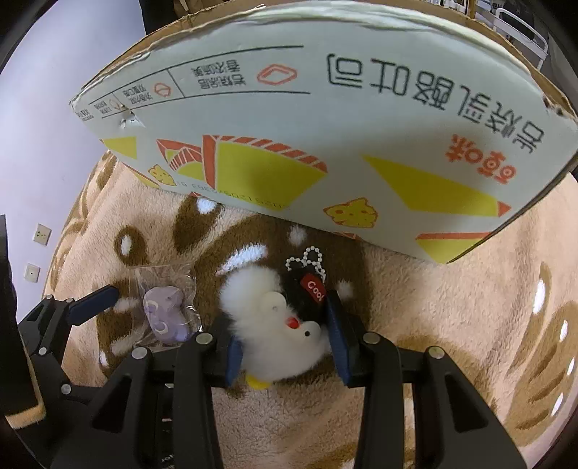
**Question:** Measured from the camera, is the surface at column 344, row 328 farther than the surface at column 224, row 411?
A: Yes
B: No
**Answer:** B

**Question:** How far back is the surface at column 409, row 304 relative to the surface at column 367, row 362, as seen by the camera?
A: 4.4cm
B: 6.5cm
C: 3.0cm
**Answer:** A

**Question:** the surface at column 368, row 206 vs the surface at column 410, row 312, which is further away
A: the surface at column 410, row 312
B: the surface at column 368, row 206
**Answer:** A

**Question:** How far from the camera would you say the surface at column 215, row 210 is?
A: 1.8cm
B: 7.5cm
C: 3.7cm
D: 15.2cm
**Answer:** D

